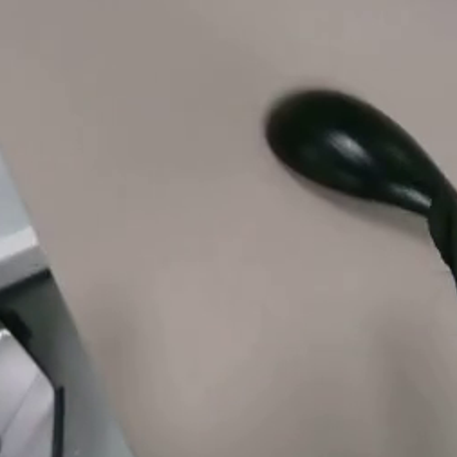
Query: gripper aperture needed for the black spoon @ (336, 139)?
Result: Approximately 3.7 cm.
Query: Please estimate the real-world length of the black spoon @ (336, 139), taking its longest visible dimension.
Result: Approximately 7.6 cm.
Query: Please tell me the depth of the black spoon @ (336, 139) as seen from the camera.
Result: Approximately 24.1 cm.
